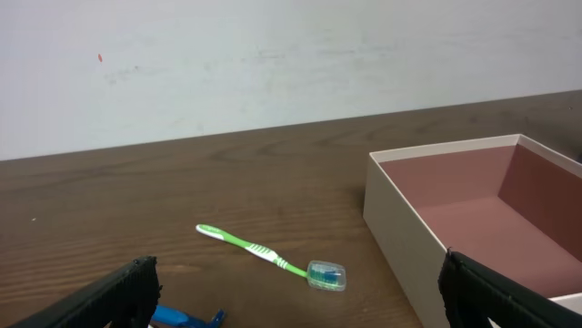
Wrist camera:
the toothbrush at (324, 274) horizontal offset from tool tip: Right 3.0 centimeters
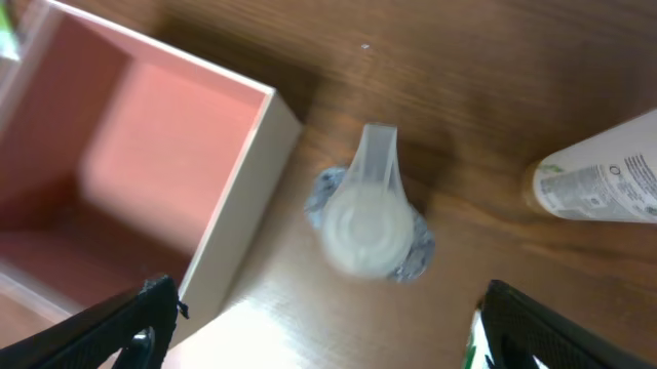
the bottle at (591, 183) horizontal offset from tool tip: Right 14.8 centimeters
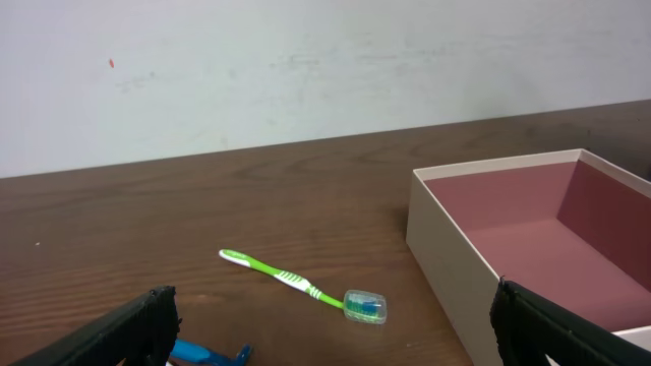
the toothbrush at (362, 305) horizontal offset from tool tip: Right 3.0 centimeters
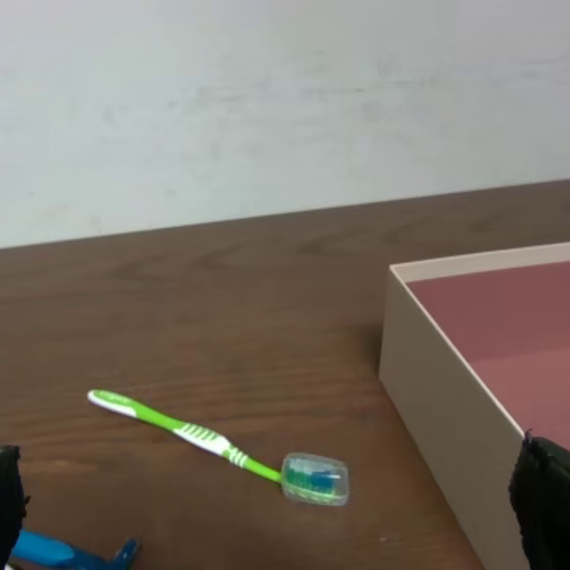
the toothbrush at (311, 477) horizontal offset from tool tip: Right 3.0 centimeters
